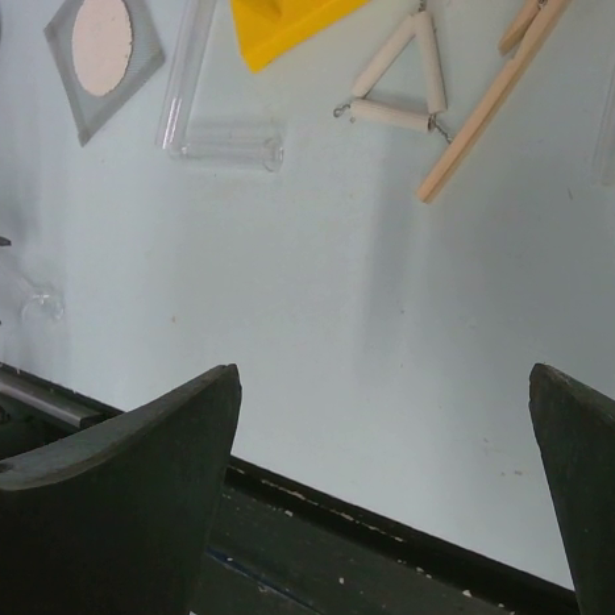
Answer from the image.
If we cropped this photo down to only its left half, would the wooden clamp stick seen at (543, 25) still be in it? No
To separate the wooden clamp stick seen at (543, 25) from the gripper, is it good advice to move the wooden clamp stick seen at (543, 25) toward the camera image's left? No
